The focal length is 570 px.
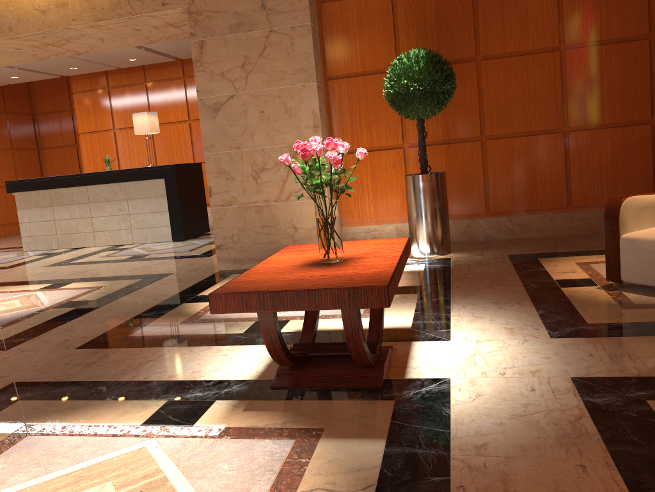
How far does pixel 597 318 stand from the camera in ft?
10.3

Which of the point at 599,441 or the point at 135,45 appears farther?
the point at 135,45

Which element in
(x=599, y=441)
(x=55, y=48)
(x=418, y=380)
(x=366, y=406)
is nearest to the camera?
(x=599, y=441)

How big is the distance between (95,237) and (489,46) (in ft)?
21.0

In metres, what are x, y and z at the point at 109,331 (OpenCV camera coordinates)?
(-1.48, 0.74, 3.86)

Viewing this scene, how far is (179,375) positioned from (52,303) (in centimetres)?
260

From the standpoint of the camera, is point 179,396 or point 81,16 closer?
point 179,396

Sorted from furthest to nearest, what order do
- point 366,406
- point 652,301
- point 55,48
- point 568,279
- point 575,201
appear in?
point 55,48 > point 575,201 > point 568,279 > point 652,301 > point 366,406

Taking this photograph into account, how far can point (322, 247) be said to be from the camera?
2673 millimetres

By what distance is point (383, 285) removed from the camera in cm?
212

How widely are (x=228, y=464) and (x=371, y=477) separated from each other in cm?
52

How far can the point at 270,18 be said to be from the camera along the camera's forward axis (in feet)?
19.1

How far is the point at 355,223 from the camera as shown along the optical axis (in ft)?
20.5

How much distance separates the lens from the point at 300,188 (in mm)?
5990

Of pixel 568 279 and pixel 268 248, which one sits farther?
pixel 268 248

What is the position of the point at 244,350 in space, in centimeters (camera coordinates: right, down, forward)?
(-47, 71, 320)

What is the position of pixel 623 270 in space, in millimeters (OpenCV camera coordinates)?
(1898, 299, 3637)

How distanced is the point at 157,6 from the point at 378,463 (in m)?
5.57

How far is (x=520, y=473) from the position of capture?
1.76m

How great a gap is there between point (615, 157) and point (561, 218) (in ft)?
2.54

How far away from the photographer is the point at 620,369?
245 centimetres

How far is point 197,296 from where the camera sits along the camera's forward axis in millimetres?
4677

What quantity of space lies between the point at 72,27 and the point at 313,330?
515cm
